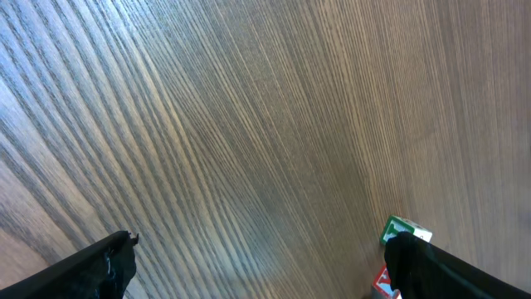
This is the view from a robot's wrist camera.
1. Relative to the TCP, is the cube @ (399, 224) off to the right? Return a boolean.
True
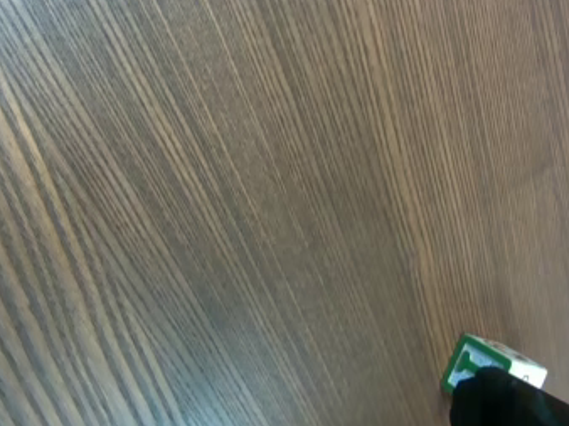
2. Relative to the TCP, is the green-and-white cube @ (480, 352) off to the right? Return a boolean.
True
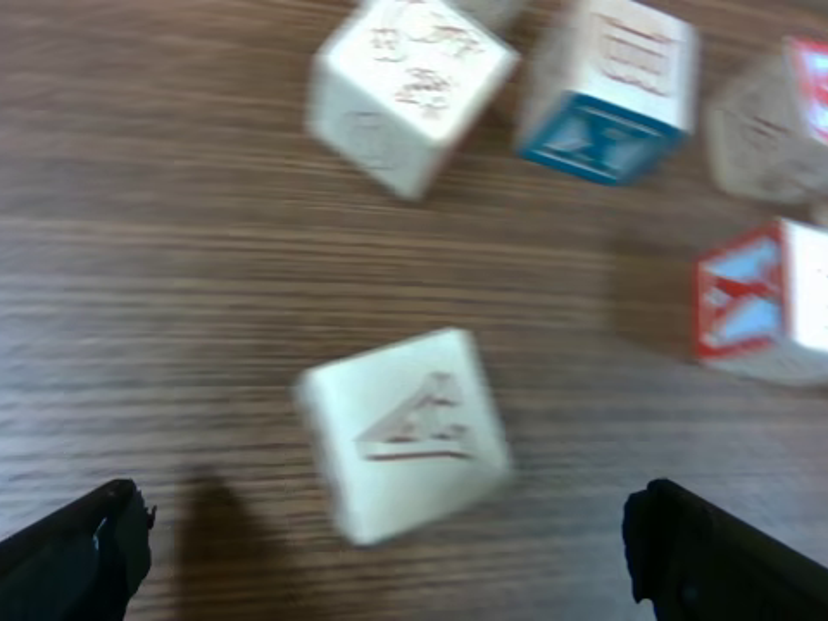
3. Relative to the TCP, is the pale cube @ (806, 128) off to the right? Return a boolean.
True
